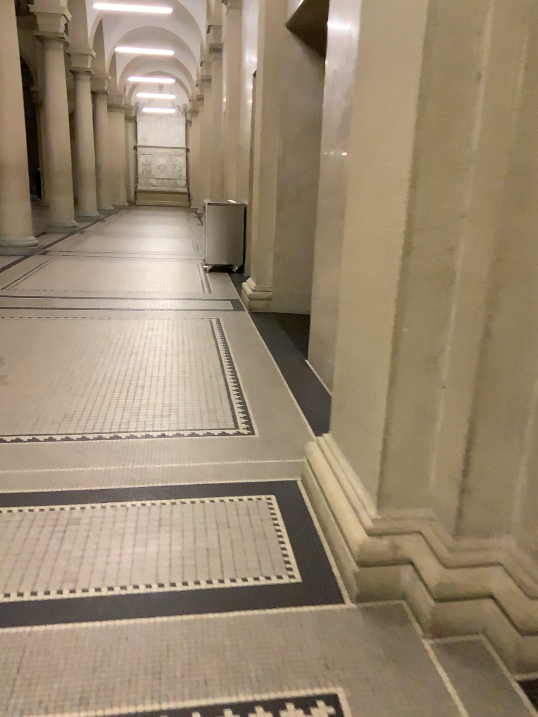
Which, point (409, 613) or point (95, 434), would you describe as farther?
point (95, 434)

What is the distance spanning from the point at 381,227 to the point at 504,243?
0.54 meters

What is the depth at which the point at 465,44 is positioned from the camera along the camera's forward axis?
1.57 meters

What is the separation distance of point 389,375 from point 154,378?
241cm

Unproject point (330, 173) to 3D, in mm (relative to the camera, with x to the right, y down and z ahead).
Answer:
(430, -1212, 4051)

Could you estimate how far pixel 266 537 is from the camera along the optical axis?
2.24 metres

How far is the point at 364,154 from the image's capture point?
206 cm

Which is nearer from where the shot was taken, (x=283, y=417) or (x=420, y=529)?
(x=420, y=529)

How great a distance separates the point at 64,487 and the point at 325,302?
2.27 m

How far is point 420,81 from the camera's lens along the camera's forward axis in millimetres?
1592

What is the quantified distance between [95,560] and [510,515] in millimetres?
1373

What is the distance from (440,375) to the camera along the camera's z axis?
5.98 ft

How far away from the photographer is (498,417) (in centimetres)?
168

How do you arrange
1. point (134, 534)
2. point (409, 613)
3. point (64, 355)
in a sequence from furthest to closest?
1. point (64, 355)
2. point (134, 534)
3. point (409, 613)

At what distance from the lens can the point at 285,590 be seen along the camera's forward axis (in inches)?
76.4

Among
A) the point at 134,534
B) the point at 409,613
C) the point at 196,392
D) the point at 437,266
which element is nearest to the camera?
the point at 437,266

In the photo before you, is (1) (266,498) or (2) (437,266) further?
(1) (266,498)

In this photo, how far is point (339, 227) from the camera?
156 inches

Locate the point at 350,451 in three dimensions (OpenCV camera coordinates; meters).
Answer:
(0.31, 0.37, 2.20)

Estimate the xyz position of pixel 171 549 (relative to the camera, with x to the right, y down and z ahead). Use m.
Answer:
(-0.35, 0.72, 2.14)

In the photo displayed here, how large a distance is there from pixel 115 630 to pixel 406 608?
0.90 metres

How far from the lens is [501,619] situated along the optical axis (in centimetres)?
169

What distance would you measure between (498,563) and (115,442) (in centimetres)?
192
